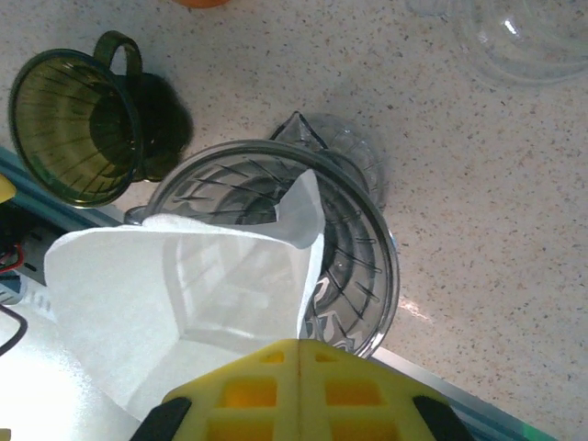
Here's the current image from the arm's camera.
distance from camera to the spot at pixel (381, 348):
33 cm
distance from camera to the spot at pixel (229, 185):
15 cm
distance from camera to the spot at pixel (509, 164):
26 cm
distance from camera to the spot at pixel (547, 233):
27 cm
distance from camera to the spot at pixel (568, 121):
25 cm
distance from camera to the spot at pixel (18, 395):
47 cm
